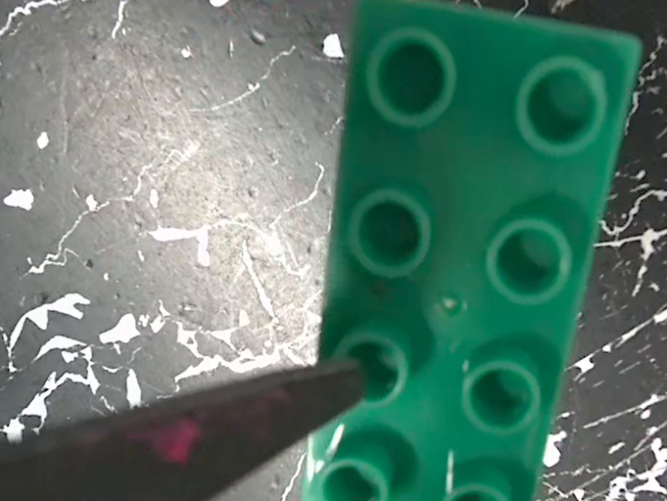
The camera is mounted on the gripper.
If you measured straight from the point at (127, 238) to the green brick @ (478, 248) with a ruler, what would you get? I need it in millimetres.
163
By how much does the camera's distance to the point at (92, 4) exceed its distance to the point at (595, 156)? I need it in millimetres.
132
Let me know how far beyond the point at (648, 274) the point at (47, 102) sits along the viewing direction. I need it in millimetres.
33
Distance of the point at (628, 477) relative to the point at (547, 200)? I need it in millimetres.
160
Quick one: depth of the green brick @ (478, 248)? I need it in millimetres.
77
